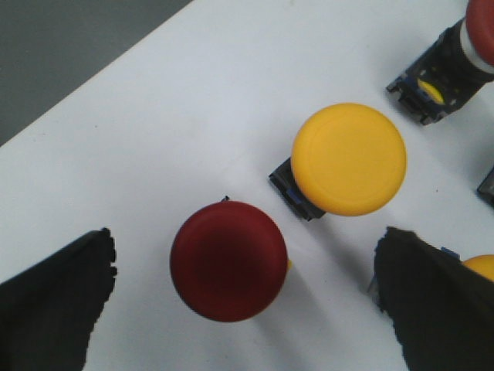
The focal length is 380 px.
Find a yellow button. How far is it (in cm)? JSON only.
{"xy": [349, 152], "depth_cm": 12.6}
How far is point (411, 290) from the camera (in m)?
0.098
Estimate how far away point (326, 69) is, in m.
0.207
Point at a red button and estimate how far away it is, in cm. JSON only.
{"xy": [228, 258], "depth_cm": 12.2}
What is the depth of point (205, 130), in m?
0.202
